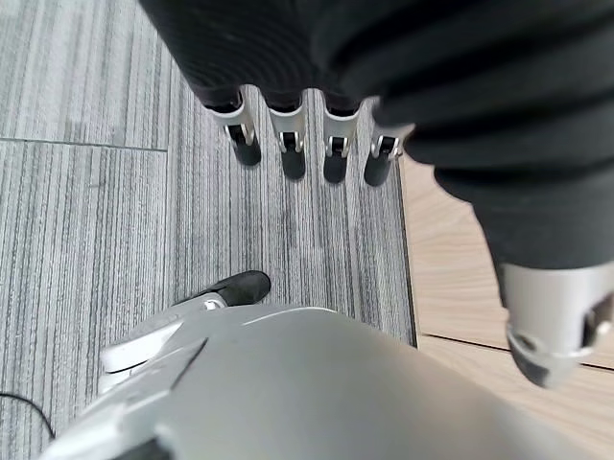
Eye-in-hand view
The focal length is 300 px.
Query: Is the point at <517, 186> more remote from the camera than the point at <46, 393>?
Result: No.
Query: From where the camera sits, does the point at <397, 354> lie nearer than the point at <90, 210>?
Result: Yes.
Query: depth of the point at <218, 426>
(in mm) Digits only.
Result: 89
Query: Find the distance between the point at <278, 333> and the camera. (in mm) Digits only.
Result: 163
Query: distance camera the point at <15, 302>
(in mm) Digits only.
Result: 485
